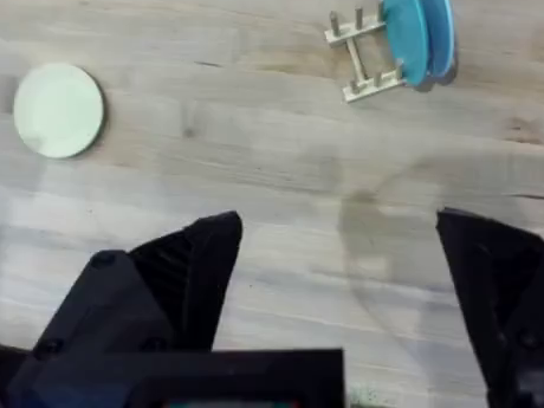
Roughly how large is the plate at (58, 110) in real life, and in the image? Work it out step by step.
Physical size ≈ 11.6 cm
Edge pixels: (59, 63), (59, 157)
Size in pixels = 157 - 63 = 94 px
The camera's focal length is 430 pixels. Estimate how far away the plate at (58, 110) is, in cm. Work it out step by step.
Distance from the camera = focal length × physical size / size in pixels = 430 × 11.6 / 94 = 53.1 cm
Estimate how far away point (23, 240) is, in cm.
53.6
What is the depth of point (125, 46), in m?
0.522
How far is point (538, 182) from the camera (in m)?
0.478
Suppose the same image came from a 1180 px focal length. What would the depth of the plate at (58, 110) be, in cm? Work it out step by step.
Distance from the camera = focal length × physical size / size in pixels = 1180 × 11.6 / 94 = 145.6 cm
